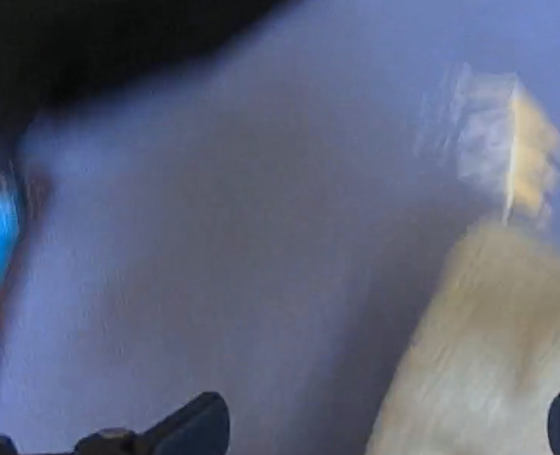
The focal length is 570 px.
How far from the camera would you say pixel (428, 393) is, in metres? 0.189 metres.
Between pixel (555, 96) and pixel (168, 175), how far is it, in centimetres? 31.8 centimetres.
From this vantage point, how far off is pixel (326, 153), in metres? 0.264 metres.
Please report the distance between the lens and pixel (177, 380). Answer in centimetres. 17.8 centimetres.
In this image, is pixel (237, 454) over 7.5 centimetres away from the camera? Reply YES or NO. YES.
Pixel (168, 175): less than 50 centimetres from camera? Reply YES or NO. YES.
